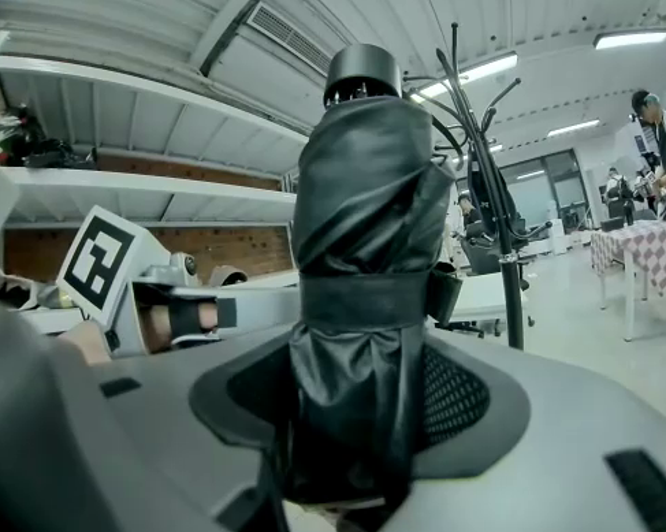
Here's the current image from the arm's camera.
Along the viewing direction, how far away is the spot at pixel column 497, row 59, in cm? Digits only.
89
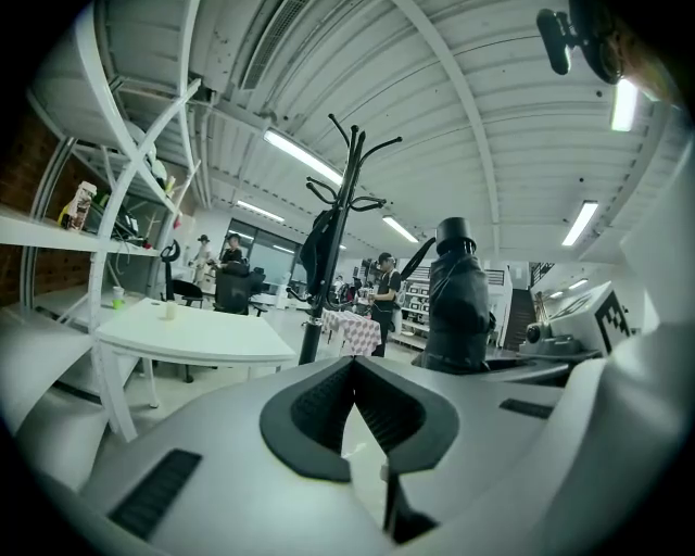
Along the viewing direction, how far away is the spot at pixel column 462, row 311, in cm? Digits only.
10
